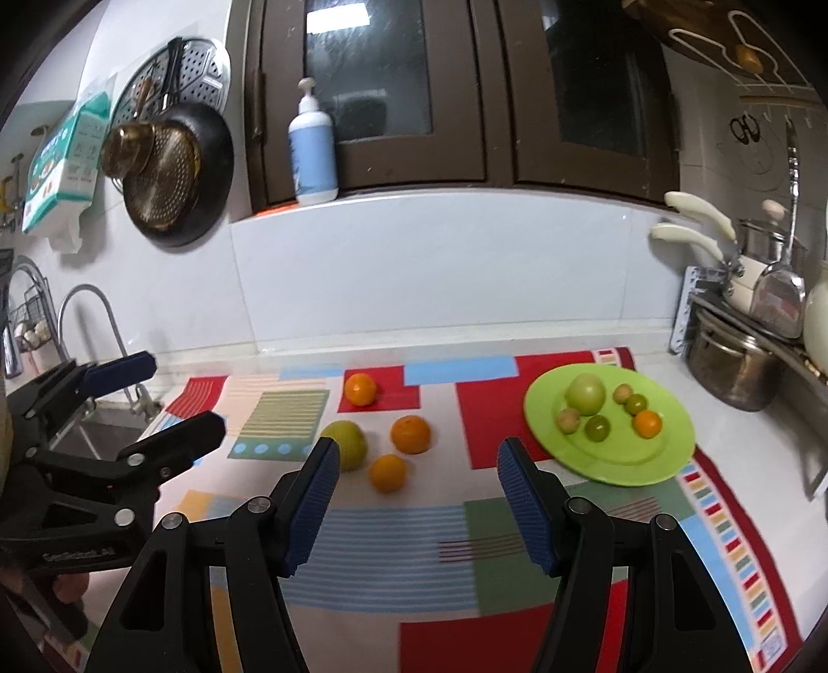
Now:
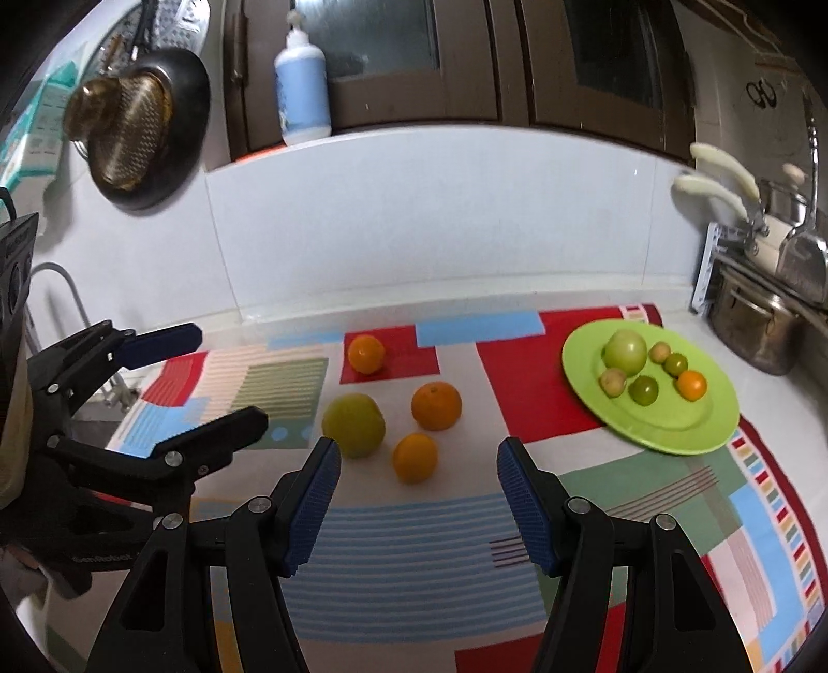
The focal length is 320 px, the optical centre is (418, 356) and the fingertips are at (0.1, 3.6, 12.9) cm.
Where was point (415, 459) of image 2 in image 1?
[387, 474]
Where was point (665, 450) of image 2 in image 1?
[609, 481]
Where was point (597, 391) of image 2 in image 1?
[553, 428]
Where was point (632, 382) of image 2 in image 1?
[587, 420]
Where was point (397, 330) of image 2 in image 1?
[388, 369]
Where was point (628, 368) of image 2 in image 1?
[585, 408]
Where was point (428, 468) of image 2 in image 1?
[398, 482]
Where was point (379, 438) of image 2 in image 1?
[361, 458]
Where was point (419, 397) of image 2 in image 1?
[396, 427]
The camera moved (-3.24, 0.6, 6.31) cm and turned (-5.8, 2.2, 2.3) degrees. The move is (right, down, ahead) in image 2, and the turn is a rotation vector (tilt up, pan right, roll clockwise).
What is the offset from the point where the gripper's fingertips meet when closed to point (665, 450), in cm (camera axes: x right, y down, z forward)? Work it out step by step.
Match in image 1: (609, 481)
Lens distortion: too large to triangulate
Estimated depth ≈ 19.1 cm
Right of the camera ≈ 19.7 cm
Down from the camera ≈ 7.5 cm
From the fingertips = (right, down, depth) − fingertips = (19.7, 7.5, 19.1) − (0.1, 3.6, 12.9) = (19.6, 3.9, 6.2) cm
Is that point where the fingertips would close? no
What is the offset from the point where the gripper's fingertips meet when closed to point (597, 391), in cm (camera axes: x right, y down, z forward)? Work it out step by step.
Match in image 1: (553, 428)
Lens distortion: too large to triangulate
Estimated depth ≈ 26.3 cm
Right of the camera ≈ 16.6 cm
Down from the camera ≈ 3.3 cm
From the fingertips = (right, down, depth) − fingertips = (16.6, 3.3, 26.3) − (0.1, 3.6, 12.9) = (16.5, -0.3, 13.4) cm
Is that point where the fingertips would close? no
